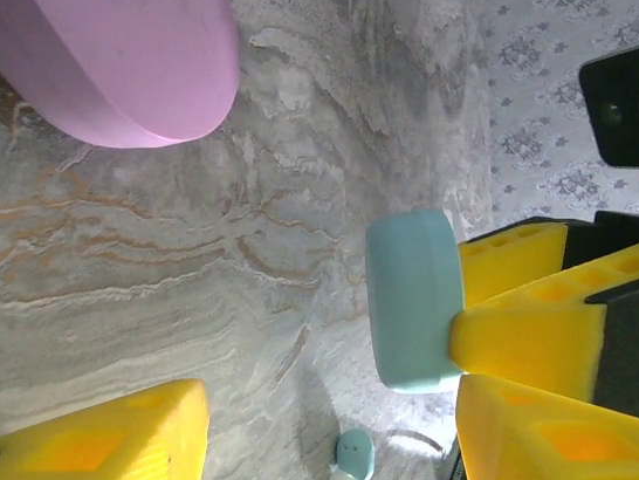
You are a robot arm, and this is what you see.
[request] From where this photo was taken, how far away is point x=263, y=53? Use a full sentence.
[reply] As far as I can tell, point x=263, y=53 is 14.3 centimeters from the camera.
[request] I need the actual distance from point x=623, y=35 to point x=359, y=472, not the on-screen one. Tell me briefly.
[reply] Straight-line distance, point x=623, y=35 to point x=359, y=472: 58.3 centimeters.
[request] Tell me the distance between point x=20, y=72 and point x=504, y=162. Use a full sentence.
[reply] Measured in 3D, the distance from point x=20, y=72 to point x=504, y=162 is 62.2 centimeters.
